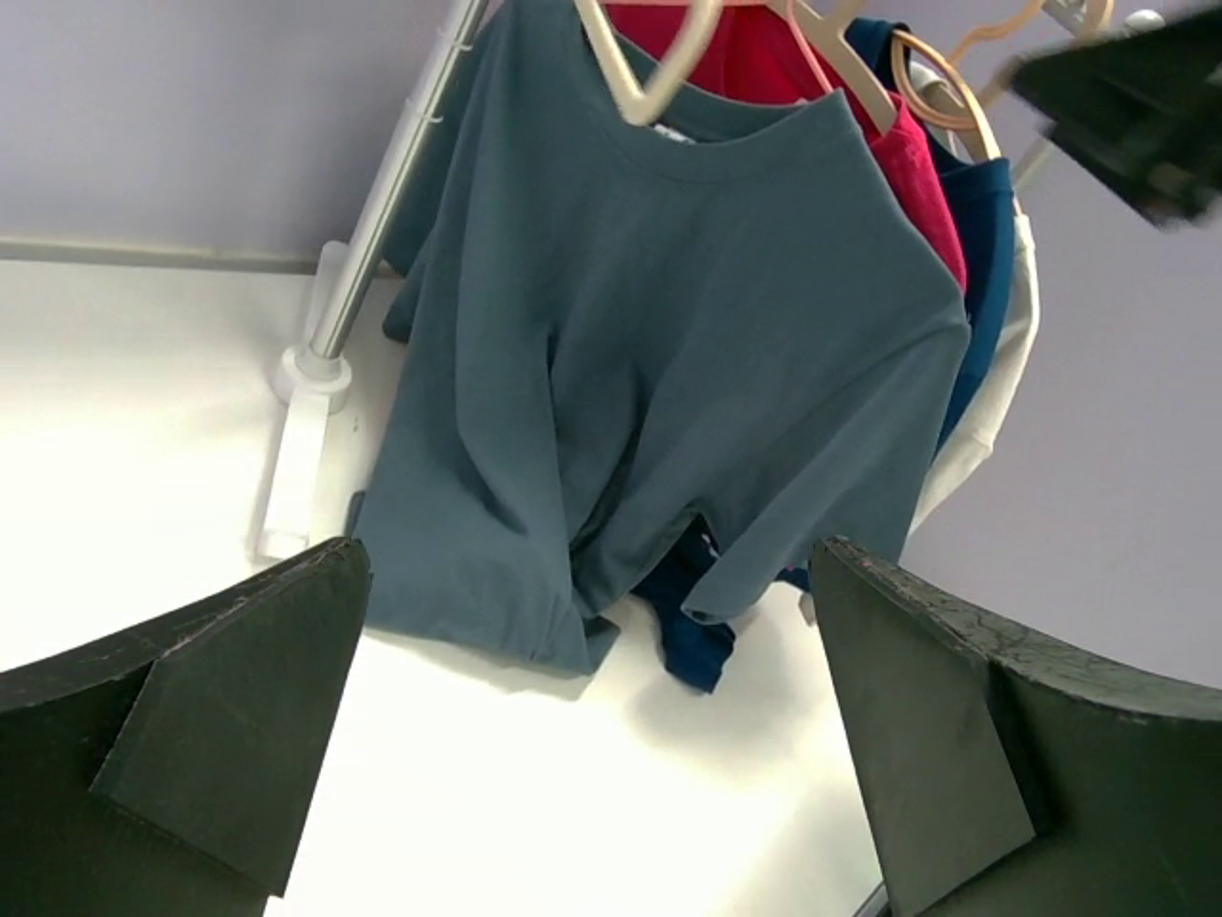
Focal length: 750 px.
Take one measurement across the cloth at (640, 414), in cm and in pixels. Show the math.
Physical size ≈ 39.2 cm
Edges: (564, 667), (735, 104)
Apparent size = √((735 − 564)² + (667 − 104)²) = 588 px
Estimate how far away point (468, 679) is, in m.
0.512
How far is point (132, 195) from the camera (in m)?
0.589
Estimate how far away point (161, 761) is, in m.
0.083
